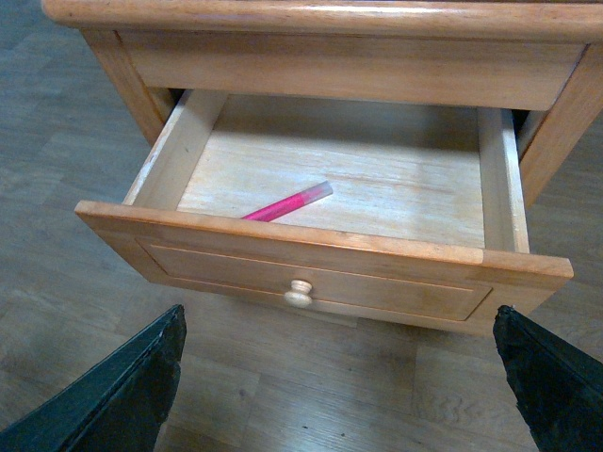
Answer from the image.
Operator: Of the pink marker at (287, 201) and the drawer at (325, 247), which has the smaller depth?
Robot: drawer
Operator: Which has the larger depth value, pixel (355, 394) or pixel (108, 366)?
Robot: pixel (355, 394)
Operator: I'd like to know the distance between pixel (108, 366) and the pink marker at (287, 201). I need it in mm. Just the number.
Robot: 338
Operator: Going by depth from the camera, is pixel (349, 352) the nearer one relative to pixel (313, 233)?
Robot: No.
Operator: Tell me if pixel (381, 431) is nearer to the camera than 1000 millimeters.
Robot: Yes.
